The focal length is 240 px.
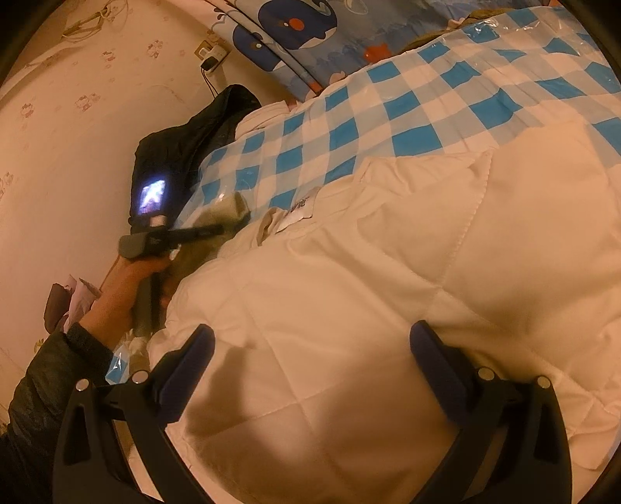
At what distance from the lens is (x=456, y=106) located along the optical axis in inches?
7.88

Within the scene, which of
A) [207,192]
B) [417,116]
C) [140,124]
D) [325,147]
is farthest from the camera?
[140,124]

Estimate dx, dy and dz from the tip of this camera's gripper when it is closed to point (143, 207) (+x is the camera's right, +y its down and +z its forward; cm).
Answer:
(-24.0, -11.1, 14.7)

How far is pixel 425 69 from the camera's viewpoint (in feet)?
0.854

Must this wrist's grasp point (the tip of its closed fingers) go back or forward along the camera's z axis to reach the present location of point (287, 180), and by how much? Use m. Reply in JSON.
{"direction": "forward", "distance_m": 0.255}

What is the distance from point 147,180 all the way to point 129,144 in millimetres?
319

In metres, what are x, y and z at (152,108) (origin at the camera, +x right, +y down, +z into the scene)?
(-0.715, -0.688, 0.745)

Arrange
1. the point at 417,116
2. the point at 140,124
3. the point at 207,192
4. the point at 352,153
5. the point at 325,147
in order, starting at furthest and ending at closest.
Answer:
the point at 140,124
the point at 207,192
the point at 325,147
the point at 352,153
the point at 417,116

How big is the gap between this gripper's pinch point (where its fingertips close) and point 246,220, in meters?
0.311

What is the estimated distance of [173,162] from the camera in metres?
0.593

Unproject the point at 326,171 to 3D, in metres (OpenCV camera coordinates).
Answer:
(0.023, -0.125, 0.324)

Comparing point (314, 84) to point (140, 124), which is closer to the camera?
point (314, 84)

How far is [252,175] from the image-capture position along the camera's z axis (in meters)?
0.456

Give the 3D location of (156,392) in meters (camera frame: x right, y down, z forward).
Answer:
(-0.054, 0.047, 0.062)

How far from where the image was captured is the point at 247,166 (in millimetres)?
474

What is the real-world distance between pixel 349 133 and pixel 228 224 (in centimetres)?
24.3

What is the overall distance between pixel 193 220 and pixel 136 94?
2.886ft

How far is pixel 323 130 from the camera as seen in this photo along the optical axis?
381mm

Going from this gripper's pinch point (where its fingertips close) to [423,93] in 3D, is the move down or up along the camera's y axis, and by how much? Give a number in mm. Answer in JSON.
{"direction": "up", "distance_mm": 274}

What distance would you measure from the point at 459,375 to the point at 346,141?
0.347 m

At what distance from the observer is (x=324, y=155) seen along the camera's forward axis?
0.354 m

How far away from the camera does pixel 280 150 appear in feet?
1.437

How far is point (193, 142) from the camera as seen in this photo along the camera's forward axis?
22.92 inches

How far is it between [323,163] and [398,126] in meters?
0.129

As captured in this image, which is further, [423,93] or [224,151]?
[224,151]

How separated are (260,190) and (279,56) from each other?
502 millimetres

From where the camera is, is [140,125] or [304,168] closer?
[304,168]
